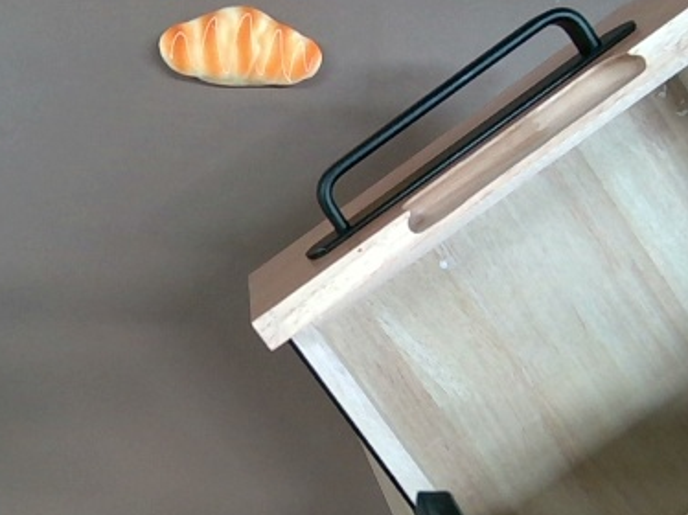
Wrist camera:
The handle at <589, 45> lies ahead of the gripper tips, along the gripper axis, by 22.1 centimetres.
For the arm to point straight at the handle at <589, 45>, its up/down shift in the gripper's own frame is 11.9 centimetres up.
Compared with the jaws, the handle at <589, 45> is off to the right.
